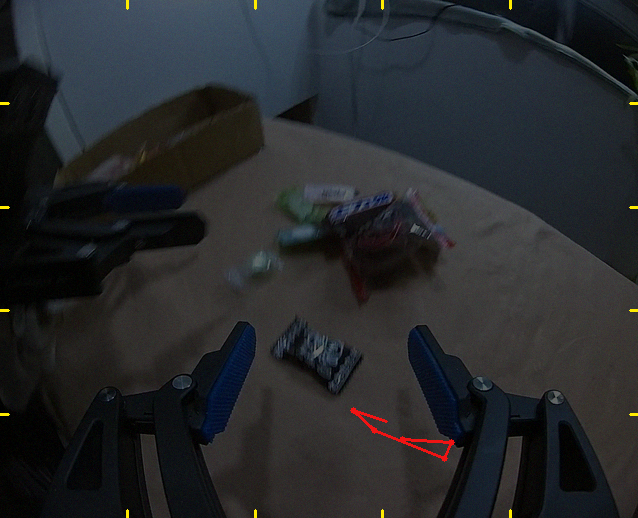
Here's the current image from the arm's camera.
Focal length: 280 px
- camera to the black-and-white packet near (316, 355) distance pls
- about 15.6 cm
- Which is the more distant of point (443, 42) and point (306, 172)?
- point (443, 42)
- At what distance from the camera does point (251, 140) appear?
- about 27.9 cm
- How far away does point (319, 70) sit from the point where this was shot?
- about 64.7 cm
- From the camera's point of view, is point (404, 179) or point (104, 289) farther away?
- point (404, 179)
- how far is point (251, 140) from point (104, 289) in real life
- about 21.7 cm
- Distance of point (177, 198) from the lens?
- about 17.7 cm
